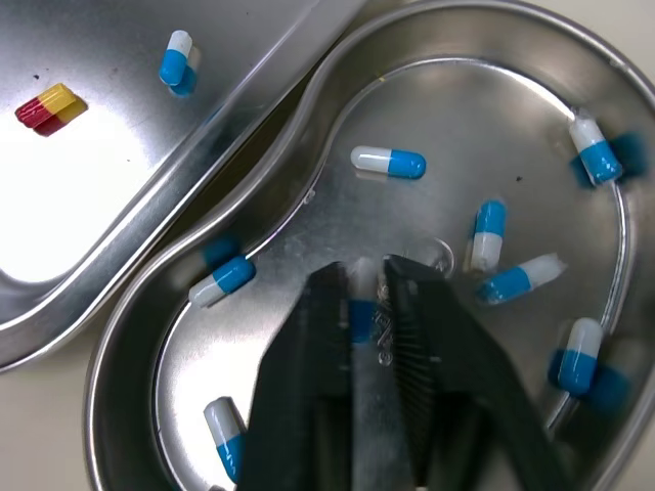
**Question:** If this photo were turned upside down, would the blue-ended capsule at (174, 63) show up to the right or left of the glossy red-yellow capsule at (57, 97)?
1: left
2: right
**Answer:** 1

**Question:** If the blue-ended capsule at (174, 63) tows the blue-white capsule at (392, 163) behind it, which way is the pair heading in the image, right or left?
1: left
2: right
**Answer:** 1

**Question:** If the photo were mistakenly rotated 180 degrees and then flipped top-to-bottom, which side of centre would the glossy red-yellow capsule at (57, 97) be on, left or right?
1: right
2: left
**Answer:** 1

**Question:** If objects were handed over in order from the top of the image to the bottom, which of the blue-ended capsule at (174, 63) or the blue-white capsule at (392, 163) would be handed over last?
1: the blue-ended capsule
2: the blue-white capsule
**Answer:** 2

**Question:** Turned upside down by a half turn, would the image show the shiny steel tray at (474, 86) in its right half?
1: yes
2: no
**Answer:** 2

